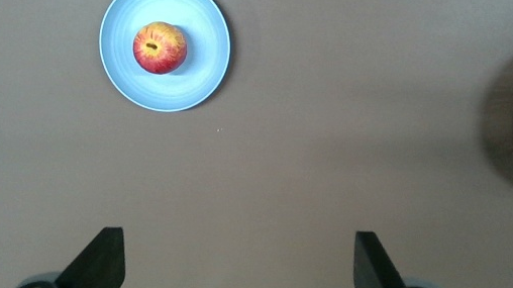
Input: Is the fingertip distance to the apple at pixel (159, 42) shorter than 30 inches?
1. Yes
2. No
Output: 1
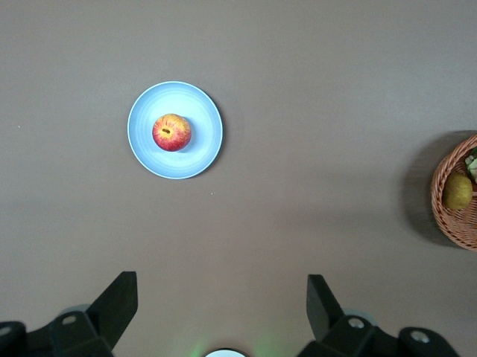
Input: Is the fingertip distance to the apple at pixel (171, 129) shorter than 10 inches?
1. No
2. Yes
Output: 1
